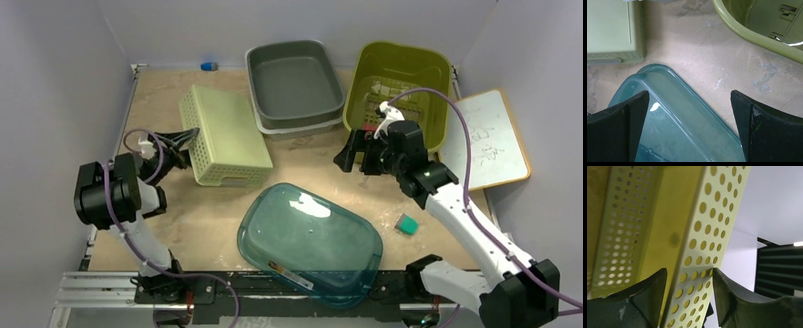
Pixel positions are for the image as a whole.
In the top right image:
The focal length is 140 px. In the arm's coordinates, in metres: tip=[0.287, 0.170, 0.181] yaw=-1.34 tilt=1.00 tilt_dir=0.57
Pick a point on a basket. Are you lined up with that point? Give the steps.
Basket: at (604, 22)
Going straight down, the gripper lands at: (726, 86)
Gap right in the image ~ -0.271 m
Gap up in the image ~ 0.157 m
Image right, in the arm's axes = (cos(yaw), sin(yaw)) = (cos(-1.34), sin(-1.34)) = (0.229, -0.973)
Image up, in the arm's axes = (-sin(yaw), cos(yaw)) = (0.973, 0.229)
Move = gap right * image right + gap up * image up = -0.271 * (0.229, -0.973) + 0.157 * (0.973, 0.229) = (0.091, 0.300) m
Target = tip + move = (0.287, 0.170) + (0.091, 0.300) = (0.378, 0.470) m
Distance to move = sqrt(0.091**2 + 0.300**2) = 0.313 m
Lined up (within 0.02 m)? 0.313 >= 0.02, so no
